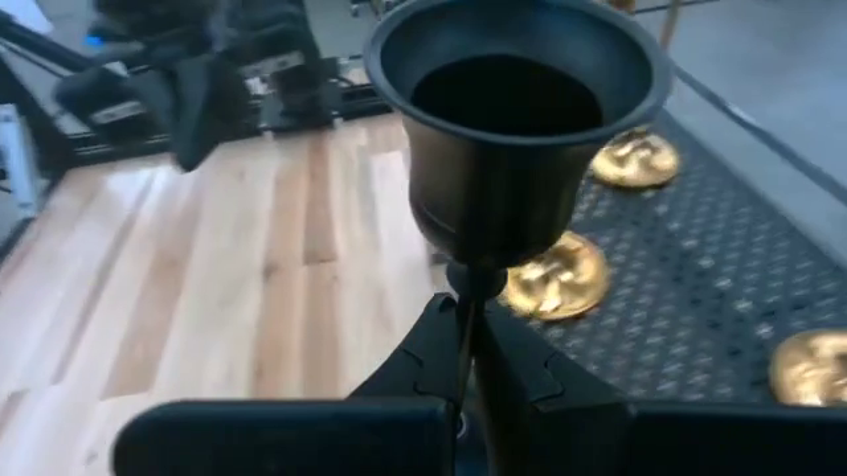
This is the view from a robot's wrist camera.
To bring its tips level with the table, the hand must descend 25 centimeters.
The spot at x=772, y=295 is 14 centimeters above the table.
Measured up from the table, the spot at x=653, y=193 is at 14 centimeters.
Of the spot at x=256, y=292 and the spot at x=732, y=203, the spot at x=732, y=203 is higher.
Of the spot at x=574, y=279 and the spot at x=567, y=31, the spot at x=567, y=31 is higher.
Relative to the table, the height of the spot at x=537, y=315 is 14 centimeters.
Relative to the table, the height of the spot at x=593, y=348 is 14 centimeters.
